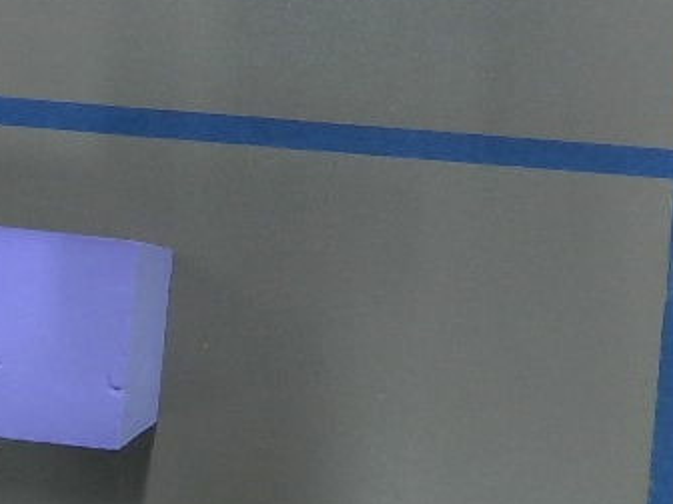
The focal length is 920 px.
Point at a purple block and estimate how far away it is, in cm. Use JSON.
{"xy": [41, 349], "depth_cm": 26.4}
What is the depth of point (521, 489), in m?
0.315
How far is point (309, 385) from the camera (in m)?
0.319
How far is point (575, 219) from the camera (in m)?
0.315
